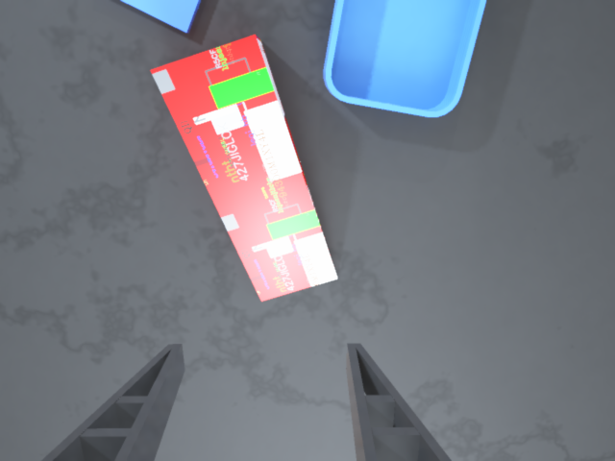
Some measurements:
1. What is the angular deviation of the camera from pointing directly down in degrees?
19°
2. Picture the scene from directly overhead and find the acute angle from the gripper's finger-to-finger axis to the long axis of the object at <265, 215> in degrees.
73°
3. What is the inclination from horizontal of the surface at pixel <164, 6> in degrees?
0°
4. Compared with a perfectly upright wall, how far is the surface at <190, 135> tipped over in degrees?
74°
